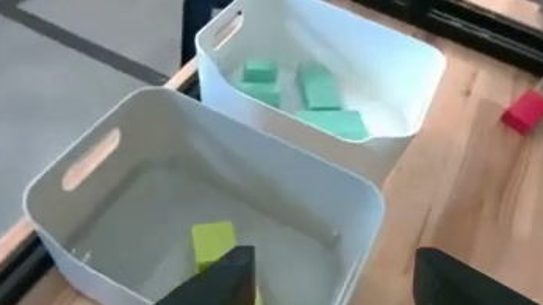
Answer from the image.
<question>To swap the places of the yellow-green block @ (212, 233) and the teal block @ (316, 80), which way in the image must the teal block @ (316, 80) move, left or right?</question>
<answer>Left.</answer>
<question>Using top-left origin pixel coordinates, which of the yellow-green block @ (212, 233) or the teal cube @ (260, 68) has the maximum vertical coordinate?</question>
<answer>The yellow-green block.</answer>
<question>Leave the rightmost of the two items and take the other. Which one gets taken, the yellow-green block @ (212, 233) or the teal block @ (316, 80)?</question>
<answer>The yellow-green block.</answer>
